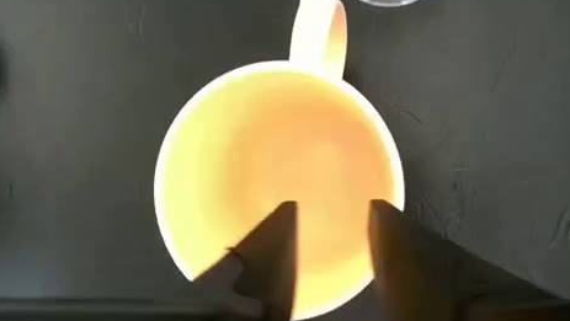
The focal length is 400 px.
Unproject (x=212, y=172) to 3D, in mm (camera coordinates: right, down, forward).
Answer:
(-25, 4, 142)

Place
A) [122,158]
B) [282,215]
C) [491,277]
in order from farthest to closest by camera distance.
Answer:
[122,158], [282,215], [491,277]

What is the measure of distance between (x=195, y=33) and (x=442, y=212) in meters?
0.159

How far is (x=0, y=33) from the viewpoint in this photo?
0.853ft

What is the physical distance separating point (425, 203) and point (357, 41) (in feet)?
0.280

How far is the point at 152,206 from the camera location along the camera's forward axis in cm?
23.1

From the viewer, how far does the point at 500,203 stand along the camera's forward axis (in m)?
0.182

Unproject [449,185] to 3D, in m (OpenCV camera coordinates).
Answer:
(0.077, 0.011, 0.188)

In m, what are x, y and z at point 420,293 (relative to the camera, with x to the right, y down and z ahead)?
(0.025, 0.024, 0.075)

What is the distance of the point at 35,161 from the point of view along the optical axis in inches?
9.92

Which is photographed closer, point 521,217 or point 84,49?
point 521,217

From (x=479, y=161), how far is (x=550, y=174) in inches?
1.18

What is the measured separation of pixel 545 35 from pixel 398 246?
15.1cm

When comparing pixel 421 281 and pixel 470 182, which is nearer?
pixel 421 281

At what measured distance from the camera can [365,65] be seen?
0.199 m

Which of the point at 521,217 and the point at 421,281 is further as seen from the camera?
the point at 521,217

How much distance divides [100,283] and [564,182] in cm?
24.5

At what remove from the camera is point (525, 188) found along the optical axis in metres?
0.179

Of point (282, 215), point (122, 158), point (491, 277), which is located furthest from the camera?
point (122, 158)

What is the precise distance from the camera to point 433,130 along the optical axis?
19.0 centimetres

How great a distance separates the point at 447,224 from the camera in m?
0.188

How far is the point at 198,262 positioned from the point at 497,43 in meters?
0.160

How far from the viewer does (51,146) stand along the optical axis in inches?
9.81
